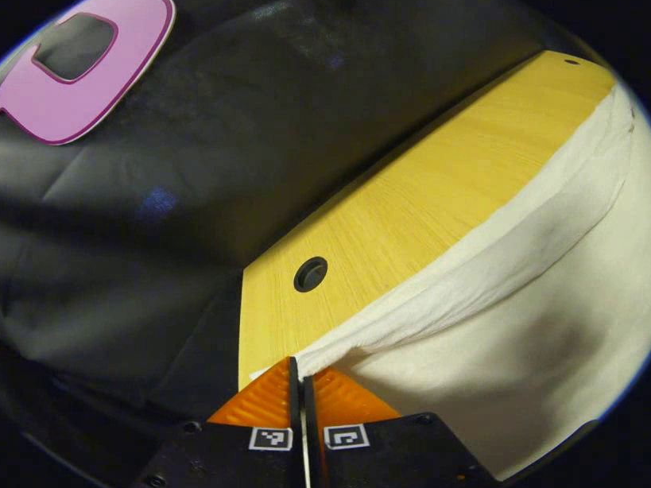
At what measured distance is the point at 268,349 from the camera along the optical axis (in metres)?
0.273

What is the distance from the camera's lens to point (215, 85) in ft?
0.706

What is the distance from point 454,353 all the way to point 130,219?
400 millimetres

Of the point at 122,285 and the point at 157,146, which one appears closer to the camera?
the point at 157,146

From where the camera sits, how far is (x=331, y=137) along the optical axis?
0.318 metres

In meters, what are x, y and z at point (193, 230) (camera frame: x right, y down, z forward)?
(-0.192, -0.023, 0.336)

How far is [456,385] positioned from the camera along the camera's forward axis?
12.9 centimetres

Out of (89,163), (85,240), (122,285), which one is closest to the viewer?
(89,163)

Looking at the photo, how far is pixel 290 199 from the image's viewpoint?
0.369 m

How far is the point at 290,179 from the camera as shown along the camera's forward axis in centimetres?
34.2

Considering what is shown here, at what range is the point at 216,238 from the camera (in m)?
0.365

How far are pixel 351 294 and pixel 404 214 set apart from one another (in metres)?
0.116

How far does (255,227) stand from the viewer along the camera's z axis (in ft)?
1.252

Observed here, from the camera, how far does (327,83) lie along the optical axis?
0.259 metres

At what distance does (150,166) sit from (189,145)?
59 mm

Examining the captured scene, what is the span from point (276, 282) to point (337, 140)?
242 mm

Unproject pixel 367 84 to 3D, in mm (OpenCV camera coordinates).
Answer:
(63, -239, 274)

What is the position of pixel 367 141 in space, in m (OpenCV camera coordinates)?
(0.064, -0.168, 0.341)

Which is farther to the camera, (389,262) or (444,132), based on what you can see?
(444,132)

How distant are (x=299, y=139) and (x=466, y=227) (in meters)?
0.231

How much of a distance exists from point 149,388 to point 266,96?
0.622 m

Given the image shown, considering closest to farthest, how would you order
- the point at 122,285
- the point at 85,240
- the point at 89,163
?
the point at 89,163 < the point at 85,240 < the point at 122,285

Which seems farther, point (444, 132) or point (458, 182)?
point (444, 132)
